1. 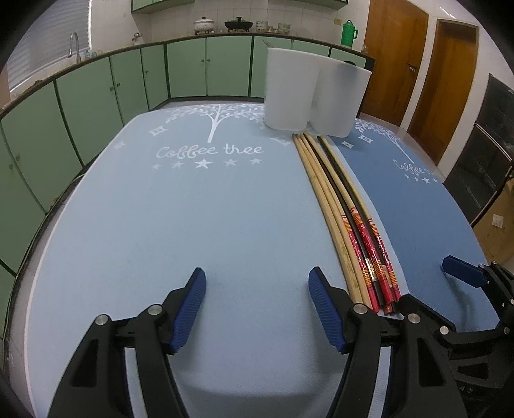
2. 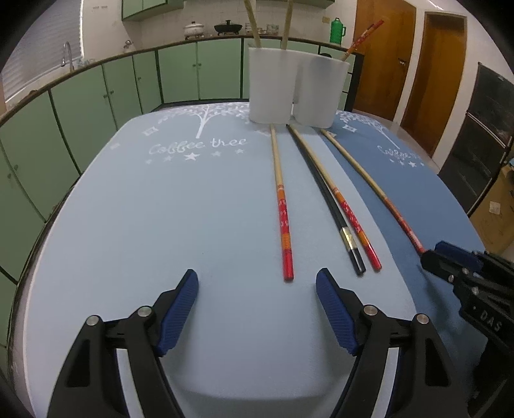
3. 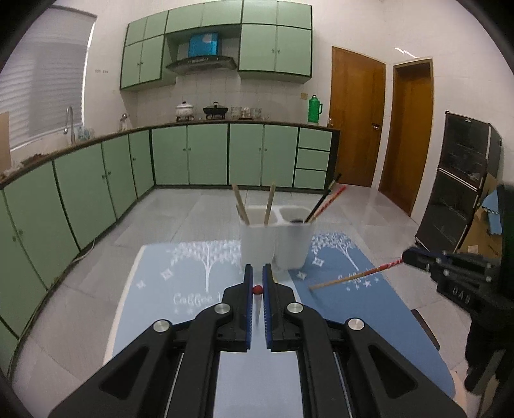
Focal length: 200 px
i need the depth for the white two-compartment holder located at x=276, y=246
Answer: 0.388 m
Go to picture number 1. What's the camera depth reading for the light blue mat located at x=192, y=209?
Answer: 0.161 m
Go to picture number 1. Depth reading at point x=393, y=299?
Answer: 0.110 m
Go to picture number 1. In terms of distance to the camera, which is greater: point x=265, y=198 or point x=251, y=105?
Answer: point x=251, y=105
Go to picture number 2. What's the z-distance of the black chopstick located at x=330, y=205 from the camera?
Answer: 0.166 m
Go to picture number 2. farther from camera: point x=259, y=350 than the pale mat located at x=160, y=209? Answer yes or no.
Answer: no
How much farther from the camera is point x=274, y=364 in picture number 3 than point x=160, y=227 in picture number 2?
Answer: 0.086 m
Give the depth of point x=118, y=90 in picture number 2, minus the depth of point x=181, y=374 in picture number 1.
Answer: 0.945 m
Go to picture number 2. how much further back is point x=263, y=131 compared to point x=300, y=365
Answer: 0.173 m
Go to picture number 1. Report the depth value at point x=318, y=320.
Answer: 0.109 m
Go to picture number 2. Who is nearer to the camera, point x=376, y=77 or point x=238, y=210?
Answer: point x=238, y=210
